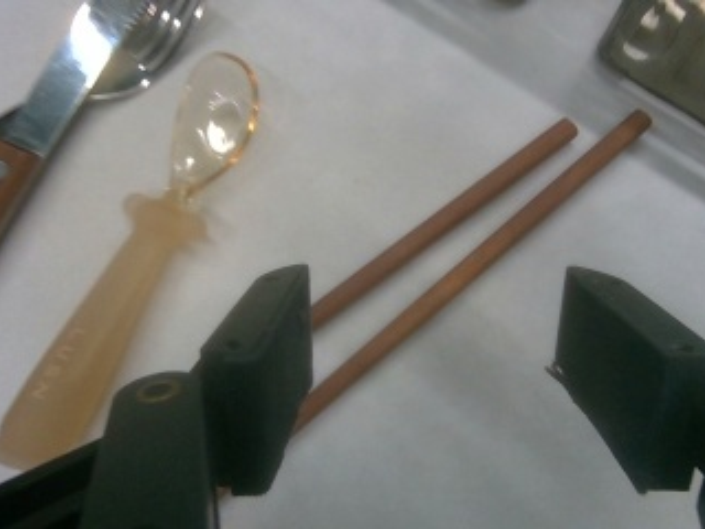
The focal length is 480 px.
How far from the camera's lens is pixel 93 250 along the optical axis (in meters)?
0.157

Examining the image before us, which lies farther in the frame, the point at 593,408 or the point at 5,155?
the point at 5,155

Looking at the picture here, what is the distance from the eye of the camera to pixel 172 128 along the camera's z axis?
0.549 feet

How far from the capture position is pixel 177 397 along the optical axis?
0.213ft

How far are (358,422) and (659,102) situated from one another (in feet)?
0.488

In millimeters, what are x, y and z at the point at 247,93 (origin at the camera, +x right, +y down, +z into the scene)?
(-36, -59, 170)

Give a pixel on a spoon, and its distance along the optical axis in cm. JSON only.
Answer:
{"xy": [133, 298], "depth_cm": 14.0}

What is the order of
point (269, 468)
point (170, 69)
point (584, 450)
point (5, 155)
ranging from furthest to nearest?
point (170, 69), point (5, 155), point (584, 450), point (269, 468)

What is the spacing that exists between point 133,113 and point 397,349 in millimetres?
121

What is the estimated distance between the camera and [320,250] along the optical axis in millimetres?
153

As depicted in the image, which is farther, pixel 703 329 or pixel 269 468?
pixel 703 329

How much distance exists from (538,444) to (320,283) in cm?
8.0

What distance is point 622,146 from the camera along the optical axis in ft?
0.506

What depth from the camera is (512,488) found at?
130 millimetres

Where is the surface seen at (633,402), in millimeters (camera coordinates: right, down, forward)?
(43, 21, 70)

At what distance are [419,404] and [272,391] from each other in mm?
76

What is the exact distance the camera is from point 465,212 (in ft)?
0.498

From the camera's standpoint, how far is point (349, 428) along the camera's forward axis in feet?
0.452
